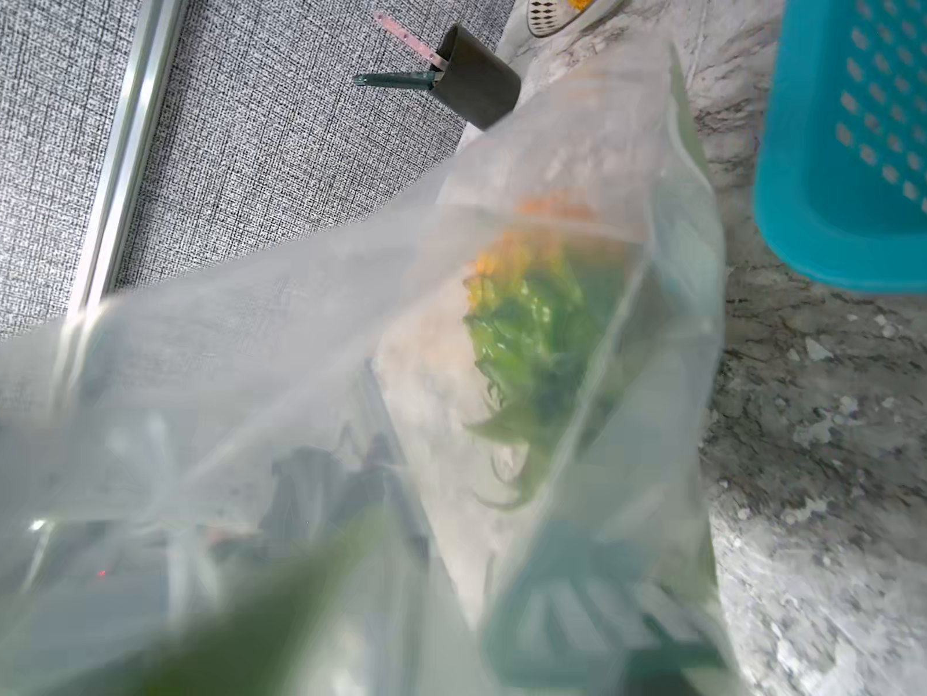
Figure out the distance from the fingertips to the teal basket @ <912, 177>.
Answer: Something like 18.1 cm.
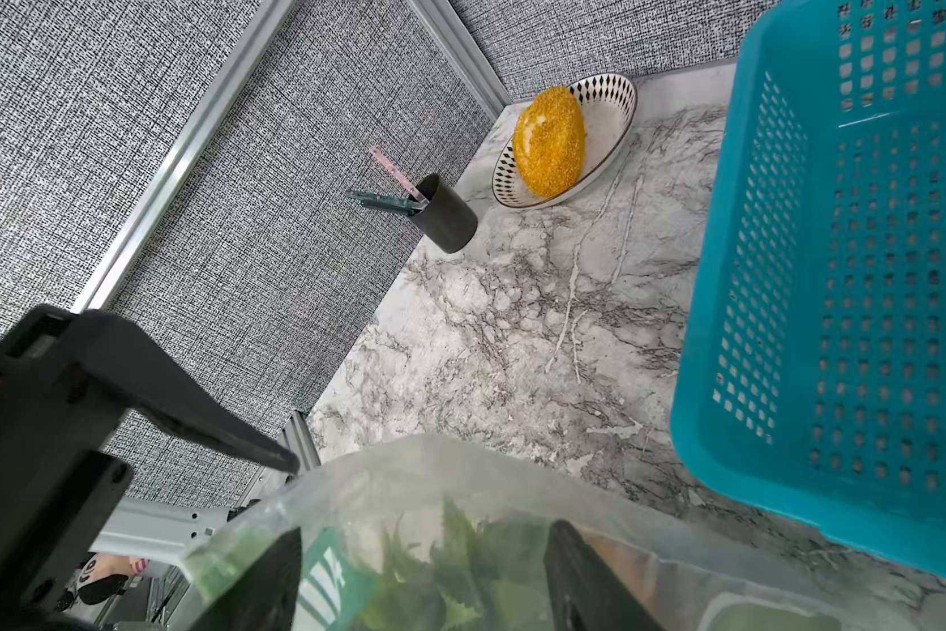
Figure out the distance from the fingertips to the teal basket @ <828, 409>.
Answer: Something like 30.6 cm.
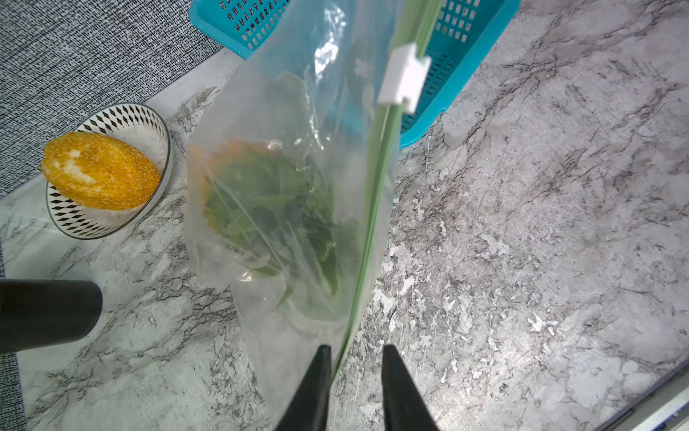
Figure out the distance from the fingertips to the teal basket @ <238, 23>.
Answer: Something like 43.4 cm.
